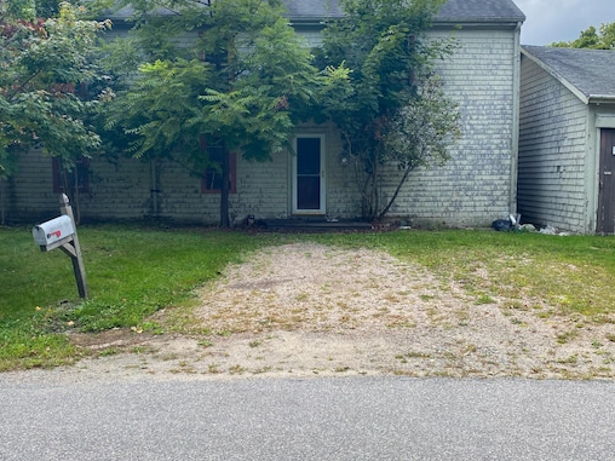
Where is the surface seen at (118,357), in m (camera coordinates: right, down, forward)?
(-1.69, 1.13, 4.44)

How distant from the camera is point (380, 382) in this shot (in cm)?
379

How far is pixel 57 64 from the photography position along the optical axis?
267 inches

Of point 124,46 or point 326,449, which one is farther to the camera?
point 124,46

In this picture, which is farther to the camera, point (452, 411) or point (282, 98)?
point (282, 98)

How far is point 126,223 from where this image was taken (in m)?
13.0

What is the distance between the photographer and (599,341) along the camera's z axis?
4673 millimetres

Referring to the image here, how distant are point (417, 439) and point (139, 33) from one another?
34.5ft

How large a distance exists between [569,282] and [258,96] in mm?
6314

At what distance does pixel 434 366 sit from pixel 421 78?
30.7 ft

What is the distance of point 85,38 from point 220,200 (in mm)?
6273

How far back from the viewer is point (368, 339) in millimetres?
4820

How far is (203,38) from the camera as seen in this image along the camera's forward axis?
1059 centimetres

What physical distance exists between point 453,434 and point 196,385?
1887 mm

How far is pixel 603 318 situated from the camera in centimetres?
535

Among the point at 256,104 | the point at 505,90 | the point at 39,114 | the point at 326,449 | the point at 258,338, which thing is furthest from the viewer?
the point at 505,90

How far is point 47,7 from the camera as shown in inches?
452

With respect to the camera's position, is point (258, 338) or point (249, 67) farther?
point (249, 67)

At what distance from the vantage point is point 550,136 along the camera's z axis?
1235 cm

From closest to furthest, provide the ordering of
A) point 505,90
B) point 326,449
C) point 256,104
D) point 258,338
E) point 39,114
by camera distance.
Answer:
1. point 326,449
2. point 258,338
3. point 39,114
4. point 256,104
5. point 505,90

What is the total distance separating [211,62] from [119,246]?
15.3 feet

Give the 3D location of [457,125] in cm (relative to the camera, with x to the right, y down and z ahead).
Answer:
(375, -265, 1244)

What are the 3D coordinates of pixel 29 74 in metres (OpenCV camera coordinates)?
(-3.87, -2.17, 6.82)
